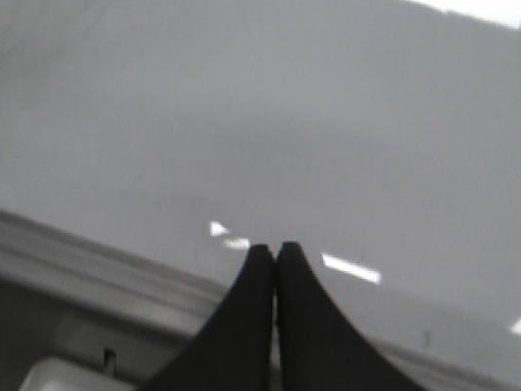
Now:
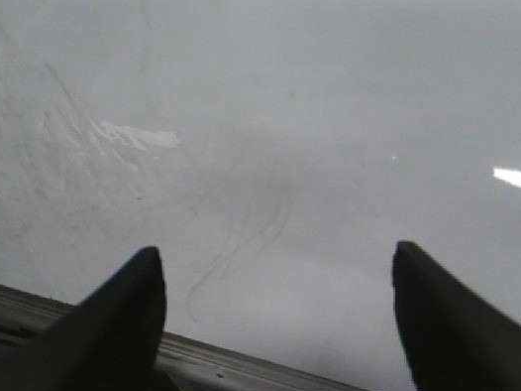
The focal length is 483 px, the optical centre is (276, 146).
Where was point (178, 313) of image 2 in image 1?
out of view
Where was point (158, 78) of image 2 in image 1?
out of view
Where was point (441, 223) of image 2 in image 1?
[303, 57]
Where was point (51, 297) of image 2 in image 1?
out of view
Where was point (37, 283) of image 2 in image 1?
out of view
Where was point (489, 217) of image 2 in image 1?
[358, 56]
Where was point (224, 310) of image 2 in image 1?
out of view
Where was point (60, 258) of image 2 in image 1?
out of view
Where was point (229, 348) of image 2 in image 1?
out of view
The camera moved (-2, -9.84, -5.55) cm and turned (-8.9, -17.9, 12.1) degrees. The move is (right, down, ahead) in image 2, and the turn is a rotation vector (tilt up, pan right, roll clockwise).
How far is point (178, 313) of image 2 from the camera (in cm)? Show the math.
Match in image 1: out of view, so can't triangulate
Depth ≈ 25.8 cm
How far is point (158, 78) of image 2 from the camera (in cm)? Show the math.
Match in image 1: out of view, so can't triangulate
Depth ≈ 25.6 cm
